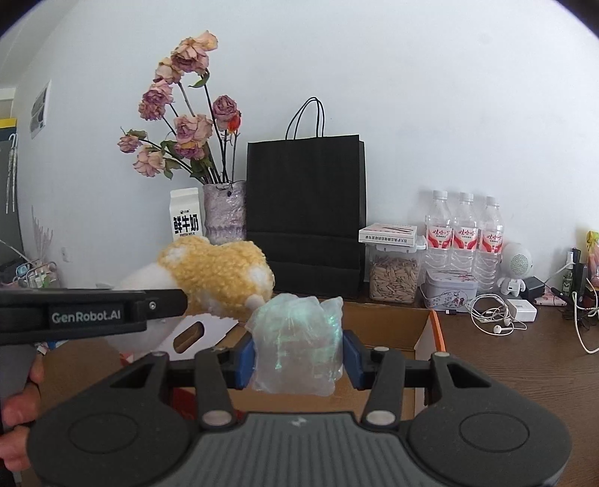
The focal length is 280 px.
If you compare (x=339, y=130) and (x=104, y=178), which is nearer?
(x=339, y=130)

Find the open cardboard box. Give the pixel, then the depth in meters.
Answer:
(385, 326), 0.369 meters

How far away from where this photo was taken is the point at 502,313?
42.2 centimetres

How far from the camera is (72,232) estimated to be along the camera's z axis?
107.8 cm

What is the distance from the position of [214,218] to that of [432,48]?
0.658 metres

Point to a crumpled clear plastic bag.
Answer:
(297, 344)

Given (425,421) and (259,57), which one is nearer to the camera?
(425,421)

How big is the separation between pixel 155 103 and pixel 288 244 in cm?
41.9

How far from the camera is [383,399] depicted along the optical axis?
6.3 cm

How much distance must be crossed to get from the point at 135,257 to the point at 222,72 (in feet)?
2.363

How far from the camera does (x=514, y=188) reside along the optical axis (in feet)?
1.551

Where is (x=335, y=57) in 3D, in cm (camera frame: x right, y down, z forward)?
(8.3, -50.6, 51.7)

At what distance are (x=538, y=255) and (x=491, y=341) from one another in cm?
32.7

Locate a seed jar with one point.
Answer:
(393, 277)

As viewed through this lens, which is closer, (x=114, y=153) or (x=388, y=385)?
(x=388, y=385)

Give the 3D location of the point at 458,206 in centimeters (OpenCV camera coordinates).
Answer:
(33.8, -13.7, 51.7)

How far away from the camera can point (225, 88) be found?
0.625 m

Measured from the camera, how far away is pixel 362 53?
493mm

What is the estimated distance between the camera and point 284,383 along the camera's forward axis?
0.394ft

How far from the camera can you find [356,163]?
47.7 cm
